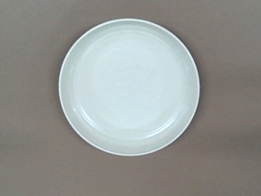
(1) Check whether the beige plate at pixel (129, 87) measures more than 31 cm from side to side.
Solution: no
